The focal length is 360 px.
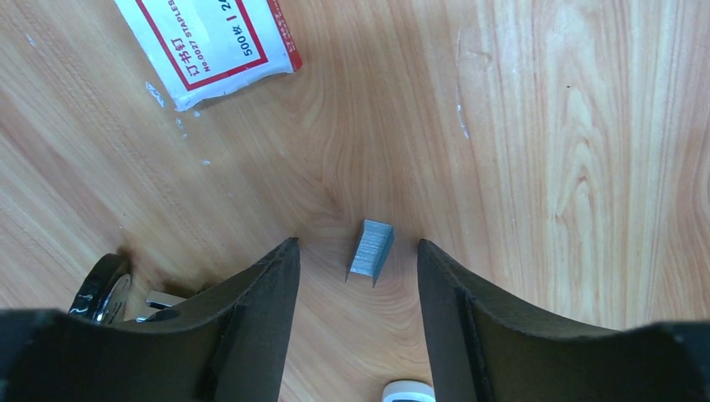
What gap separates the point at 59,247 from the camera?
0.155 m

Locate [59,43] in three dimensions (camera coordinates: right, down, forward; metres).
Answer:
(-0.093, -0.050, 0.110)

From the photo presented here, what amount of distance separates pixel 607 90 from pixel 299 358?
7.18 inches

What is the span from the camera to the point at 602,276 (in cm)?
15.9

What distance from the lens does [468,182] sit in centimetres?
13.5

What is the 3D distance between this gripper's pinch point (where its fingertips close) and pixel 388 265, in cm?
1.8

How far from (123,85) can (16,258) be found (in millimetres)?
106

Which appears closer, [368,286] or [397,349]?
[368,286]

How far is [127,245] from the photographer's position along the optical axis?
153 mm

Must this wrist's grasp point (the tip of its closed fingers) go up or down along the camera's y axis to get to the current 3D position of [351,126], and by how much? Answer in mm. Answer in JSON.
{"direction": "up", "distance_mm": 44}

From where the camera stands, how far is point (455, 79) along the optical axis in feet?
0.377

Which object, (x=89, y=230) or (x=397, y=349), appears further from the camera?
(x=397, y=349)

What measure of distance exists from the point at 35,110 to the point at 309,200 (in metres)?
0.098

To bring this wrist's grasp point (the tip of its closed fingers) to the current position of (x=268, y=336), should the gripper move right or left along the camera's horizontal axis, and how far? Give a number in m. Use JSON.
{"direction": "left", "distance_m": 0.023}

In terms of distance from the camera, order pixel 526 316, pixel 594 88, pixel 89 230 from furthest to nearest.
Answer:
pixel 89 230 > pixel 594 88 > pixel 526 316

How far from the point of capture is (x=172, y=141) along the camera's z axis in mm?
128

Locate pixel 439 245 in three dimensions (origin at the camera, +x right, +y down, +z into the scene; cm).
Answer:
(3.3, 1.7, 15.2)

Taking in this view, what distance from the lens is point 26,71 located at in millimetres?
115

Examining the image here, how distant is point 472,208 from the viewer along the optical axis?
0.141m

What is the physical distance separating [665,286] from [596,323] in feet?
0.111

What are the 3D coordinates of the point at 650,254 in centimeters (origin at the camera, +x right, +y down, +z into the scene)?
(12.3, 2.1, 15.2)

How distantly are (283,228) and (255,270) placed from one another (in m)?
0.043

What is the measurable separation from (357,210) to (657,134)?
0.109 meters

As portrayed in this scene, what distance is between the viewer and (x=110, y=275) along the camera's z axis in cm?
13.8

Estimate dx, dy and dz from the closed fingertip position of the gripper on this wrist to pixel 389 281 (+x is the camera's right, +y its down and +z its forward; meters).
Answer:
(0.014, 0.017, 0.014)

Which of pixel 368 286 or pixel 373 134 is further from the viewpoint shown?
pixel 368 286

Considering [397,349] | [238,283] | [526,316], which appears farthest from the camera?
[397,349]
